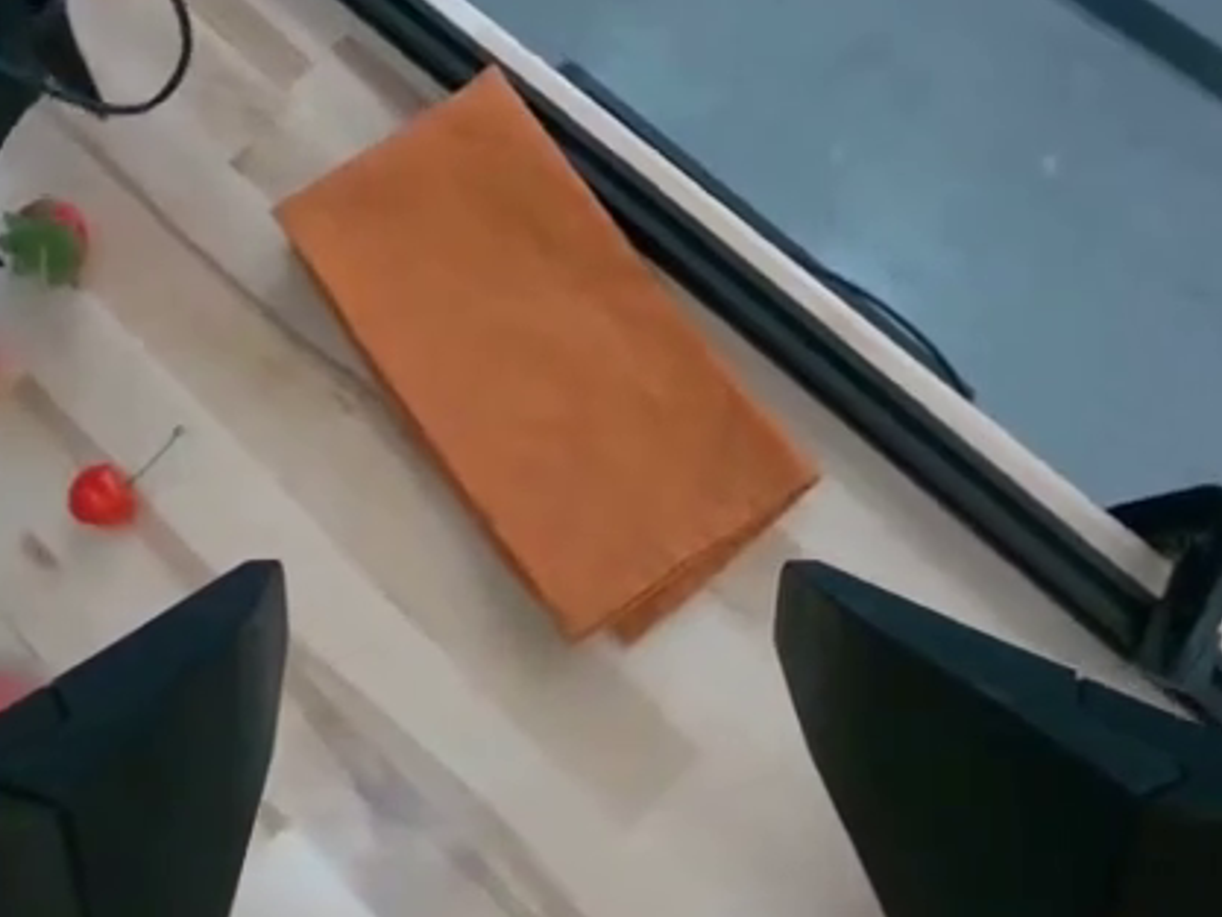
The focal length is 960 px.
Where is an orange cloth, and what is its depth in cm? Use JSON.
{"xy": [625, 470], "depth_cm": 38.9}
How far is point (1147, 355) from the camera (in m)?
1.287
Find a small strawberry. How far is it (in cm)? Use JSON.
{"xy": [45, 232], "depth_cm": 41.4}
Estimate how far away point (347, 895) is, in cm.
36.5
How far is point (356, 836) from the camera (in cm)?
37.0
